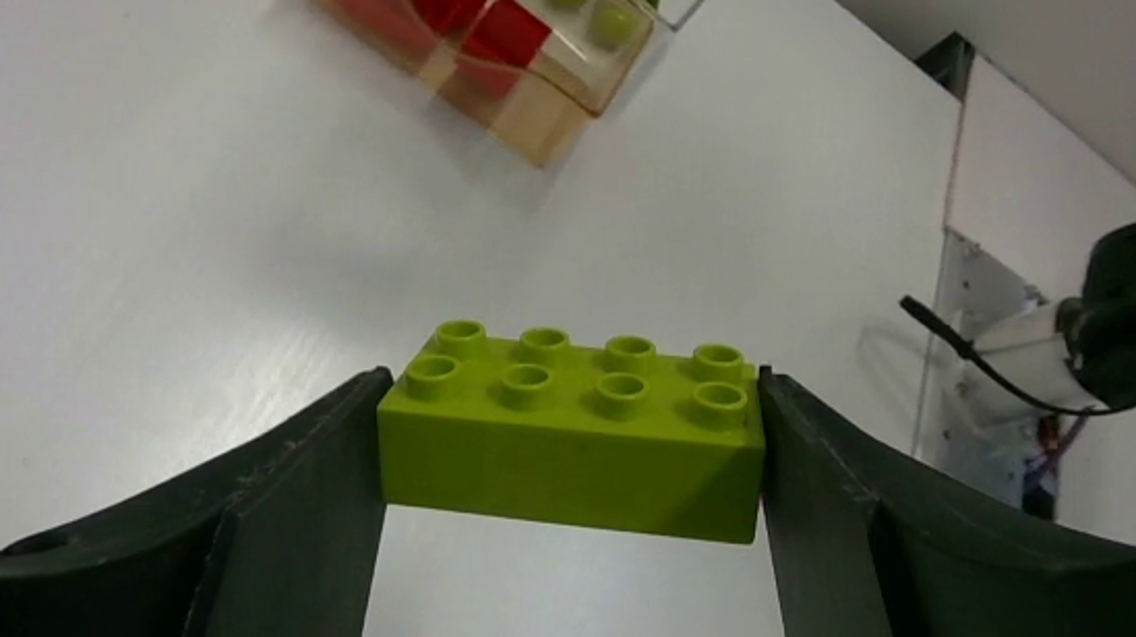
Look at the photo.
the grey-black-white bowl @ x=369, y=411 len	No grey-black-white bowl in this image.
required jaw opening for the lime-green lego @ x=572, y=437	3.3 cm.
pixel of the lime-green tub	Not in frame.
